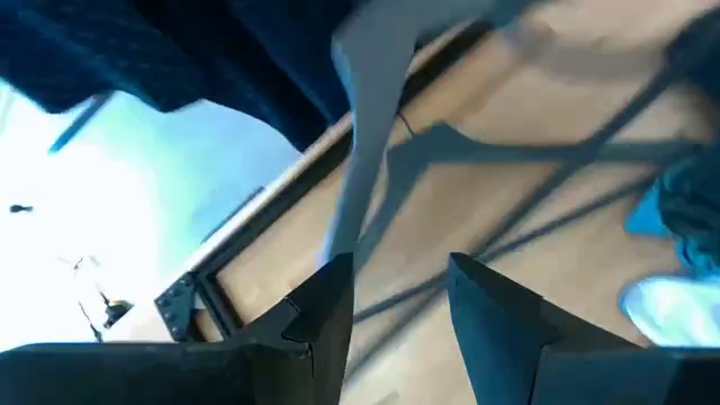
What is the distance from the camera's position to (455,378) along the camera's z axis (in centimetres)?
35.8

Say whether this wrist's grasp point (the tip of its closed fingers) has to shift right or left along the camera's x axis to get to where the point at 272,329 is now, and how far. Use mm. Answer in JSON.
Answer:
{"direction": "left", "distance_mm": 25}

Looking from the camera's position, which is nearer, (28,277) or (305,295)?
(305,295)

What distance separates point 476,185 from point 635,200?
0.145 m

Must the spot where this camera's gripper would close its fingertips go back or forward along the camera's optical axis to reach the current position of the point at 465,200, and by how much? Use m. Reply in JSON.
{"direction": "forward", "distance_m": 0.272}

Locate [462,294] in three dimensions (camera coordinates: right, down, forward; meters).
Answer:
(0.025, 0.022, 0.091)

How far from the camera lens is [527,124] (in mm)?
376

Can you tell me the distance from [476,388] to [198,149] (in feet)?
5.137

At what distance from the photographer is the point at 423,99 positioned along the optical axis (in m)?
0.410

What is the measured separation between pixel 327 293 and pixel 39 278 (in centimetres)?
209.8

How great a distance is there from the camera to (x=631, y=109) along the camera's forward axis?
35.2cm

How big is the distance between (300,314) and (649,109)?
0.419m

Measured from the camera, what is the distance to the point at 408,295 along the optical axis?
0.382m

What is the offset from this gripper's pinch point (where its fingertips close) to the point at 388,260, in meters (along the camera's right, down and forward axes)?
(0.018, 0.040, 0.284)

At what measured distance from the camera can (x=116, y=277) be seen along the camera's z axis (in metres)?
1.476

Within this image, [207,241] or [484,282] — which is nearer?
[484,282]

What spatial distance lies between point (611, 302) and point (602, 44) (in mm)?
257

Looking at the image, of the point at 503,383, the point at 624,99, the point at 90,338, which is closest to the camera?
the point at 503,383

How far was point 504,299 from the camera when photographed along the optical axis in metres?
0.073

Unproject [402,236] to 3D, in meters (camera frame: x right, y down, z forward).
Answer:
(0.043, 0.033, 0.393)

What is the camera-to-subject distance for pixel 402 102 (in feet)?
1.350

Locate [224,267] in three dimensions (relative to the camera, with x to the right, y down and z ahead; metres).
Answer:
(-0.168, 0.075, 0.443)

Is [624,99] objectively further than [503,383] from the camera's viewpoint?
Yes

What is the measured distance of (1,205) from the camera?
1.735 meters

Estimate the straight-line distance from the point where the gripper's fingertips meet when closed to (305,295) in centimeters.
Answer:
4.0

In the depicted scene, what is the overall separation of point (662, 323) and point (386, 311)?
24.5cm

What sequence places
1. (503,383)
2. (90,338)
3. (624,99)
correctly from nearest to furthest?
(503,383) → (624,99) → (90,338)
